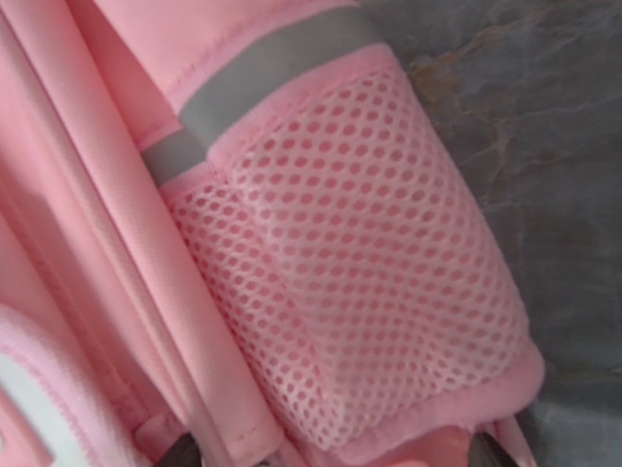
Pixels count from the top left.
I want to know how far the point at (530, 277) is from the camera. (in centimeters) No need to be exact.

Approx. 9cm

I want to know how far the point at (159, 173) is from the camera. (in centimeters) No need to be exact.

Approx. 9cm

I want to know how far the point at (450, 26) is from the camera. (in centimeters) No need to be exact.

Approx. 9cm

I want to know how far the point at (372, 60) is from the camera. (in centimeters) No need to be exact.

Approx. 8cm

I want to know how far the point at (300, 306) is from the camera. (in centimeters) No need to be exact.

Approx. 8cm

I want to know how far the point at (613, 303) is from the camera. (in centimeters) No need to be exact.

Approx. 9cm

